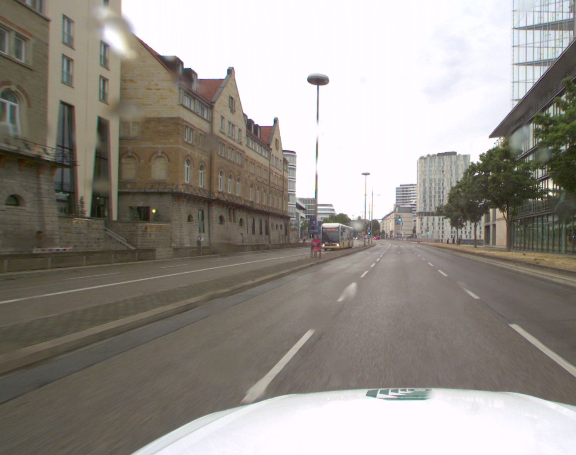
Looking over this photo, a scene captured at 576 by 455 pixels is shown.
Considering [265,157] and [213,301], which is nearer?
[213,301]

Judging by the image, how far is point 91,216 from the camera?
39.5 metres

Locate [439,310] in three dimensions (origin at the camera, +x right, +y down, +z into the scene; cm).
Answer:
(317, 174, 797)

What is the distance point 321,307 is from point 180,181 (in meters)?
35.6

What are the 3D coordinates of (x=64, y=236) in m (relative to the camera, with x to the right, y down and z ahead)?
(-13.44, 0.60, 30.21)

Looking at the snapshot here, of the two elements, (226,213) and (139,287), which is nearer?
(139,287)

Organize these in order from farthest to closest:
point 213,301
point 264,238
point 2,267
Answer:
point 264,238, point 2,267, point 213,301

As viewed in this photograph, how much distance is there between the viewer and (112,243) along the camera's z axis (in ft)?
119

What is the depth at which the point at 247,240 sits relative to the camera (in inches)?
2235

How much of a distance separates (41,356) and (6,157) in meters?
22.7

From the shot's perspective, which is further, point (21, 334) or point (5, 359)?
point (21, 334)

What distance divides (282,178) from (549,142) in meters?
60.7

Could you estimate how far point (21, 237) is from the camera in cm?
2647

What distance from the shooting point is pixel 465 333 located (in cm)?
602

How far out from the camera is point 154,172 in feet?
142

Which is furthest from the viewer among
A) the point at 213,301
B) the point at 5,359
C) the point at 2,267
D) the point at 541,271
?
the point at 2,267

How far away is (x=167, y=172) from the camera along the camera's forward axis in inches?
1677

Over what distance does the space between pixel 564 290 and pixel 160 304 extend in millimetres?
10250

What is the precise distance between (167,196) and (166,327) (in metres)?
35.3

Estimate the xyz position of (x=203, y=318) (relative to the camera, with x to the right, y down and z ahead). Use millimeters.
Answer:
(-1530, 1776, 8602)

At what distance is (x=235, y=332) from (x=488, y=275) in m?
11.9

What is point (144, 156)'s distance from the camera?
43.2 metres

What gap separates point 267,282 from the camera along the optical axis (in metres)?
14.8
